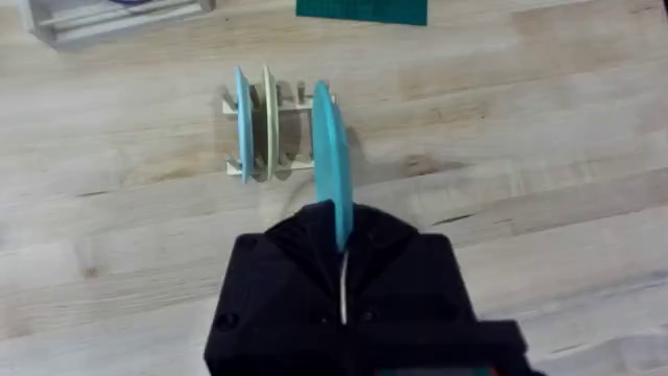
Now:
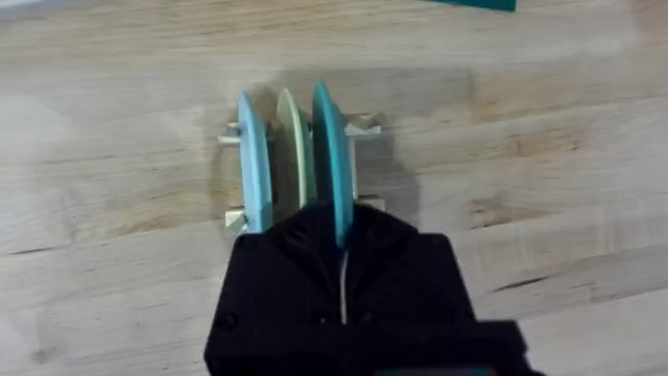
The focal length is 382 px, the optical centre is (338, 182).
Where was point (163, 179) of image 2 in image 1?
[184, 143]
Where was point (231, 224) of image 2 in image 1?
[231, 174]
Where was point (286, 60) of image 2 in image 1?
[269, 62]
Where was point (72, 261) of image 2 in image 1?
[119, 201]
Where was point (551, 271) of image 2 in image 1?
[476, 209]
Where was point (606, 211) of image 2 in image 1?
[514, 163]
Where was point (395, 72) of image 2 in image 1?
[345, 68]
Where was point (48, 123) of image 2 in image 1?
[110, 107]
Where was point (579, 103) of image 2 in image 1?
[482, 85]
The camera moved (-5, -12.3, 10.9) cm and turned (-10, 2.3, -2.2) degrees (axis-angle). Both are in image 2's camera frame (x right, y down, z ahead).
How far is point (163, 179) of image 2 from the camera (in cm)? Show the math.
Same point in image 1: (184, 143)
Lens distortion: small
Without the rotation = (184, 143) rotated by (10, -2.3, 2.2) degrees = (163, 66)
Disparity in y = 66 - 179 = -113 px
Pixels from centre = 66 - 182 = -116 px
Depth = (focal length * move down - pixels from centre * move ahead) / disparity = (382 * (-12.3) - (-116) * 10.9) / (-113) = (-4698.6 - (-1264.4)) / (-113) = -3434.2 / (-113) = 30.4 cm
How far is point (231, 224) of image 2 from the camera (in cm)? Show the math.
Same point in image 1: (231, 174)
Lens distortion: small
Without the rotation = (231, 174) rotated by (10, -2.3, 2.2) degrees = (214, 101)
Disparity in y = 101 - 224 = -123 px
Pixels from centre = 101 - 182 = -81 px
Depth = (focal length * move down - pixels from centre * move ahead) / disparity = (382 * (-12.3) - (-81) * 10.9) / (-123) = (-4698.6 - (-882.9)) / (-123) = -3815.7 / (-123) = 31.0 cm
